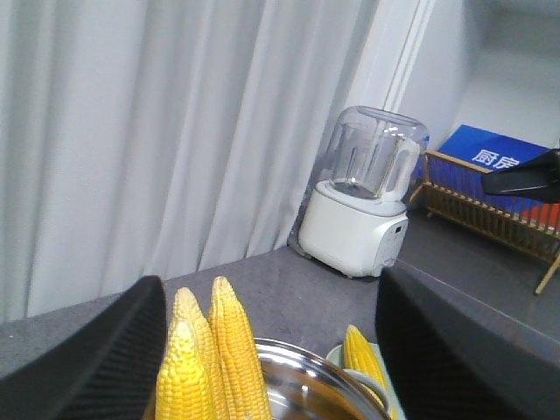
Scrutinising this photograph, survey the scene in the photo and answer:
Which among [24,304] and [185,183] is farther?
[185,183]

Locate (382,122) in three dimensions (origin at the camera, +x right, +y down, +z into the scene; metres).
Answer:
(0.245, -0.153, 0.926)

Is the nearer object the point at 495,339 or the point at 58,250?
the point at 495,339

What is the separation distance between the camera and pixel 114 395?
81 mm

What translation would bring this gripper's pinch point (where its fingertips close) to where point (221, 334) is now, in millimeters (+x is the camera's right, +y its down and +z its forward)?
(-45, 106, 299)

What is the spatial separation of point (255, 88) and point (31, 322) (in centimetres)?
49.8

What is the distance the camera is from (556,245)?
3.978 ft

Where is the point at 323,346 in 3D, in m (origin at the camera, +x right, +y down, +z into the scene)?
(0.092, 0.254, 0.723)

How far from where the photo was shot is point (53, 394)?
0.213 ft

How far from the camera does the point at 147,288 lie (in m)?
0.105

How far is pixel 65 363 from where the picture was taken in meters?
0.075

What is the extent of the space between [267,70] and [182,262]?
15.32 inches

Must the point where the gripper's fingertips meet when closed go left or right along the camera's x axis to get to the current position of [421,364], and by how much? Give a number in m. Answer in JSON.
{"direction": "right", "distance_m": 0.032}

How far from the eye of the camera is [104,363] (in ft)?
0.251

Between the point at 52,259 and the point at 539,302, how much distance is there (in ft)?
3.632

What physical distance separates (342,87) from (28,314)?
749 millimetres

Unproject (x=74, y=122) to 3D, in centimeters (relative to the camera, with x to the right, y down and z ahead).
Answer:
(-24.5, -9.1, 55.3)

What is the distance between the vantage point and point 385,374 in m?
0.616

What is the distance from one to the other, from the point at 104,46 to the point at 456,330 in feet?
1.816

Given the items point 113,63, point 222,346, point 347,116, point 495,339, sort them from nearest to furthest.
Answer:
point 495,339, point 222,346, point 113,63, point 347,116

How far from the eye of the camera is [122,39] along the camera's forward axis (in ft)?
1.803

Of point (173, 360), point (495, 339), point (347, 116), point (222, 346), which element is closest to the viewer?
point (495, 339)

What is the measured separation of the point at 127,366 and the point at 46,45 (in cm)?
51.8

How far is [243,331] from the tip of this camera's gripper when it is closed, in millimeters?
324

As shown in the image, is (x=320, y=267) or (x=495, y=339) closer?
(x=495, y=339)

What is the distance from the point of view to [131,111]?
1.990 feet

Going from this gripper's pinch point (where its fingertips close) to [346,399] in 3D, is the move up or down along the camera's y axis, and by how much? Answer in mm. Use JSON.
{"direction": "down", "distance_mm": 180}
